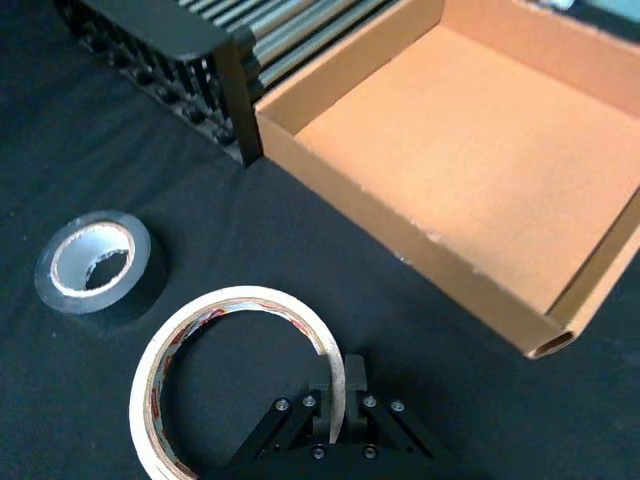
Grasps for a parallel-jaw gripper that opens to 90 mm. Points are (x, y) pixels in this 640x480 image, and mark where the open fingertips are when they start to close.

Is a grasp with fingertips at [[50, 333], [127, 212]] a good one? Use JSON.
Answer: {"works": true}

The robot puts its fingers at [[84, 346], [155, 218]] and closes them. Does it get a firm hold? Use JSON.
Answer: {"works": true}

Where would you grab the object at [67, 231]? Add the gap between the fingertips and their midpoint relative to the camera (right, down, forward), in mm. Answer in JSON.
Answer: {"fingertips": [[48, 331], [164, 222]], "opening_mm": 82, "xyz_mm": [-117, 15, 216]}

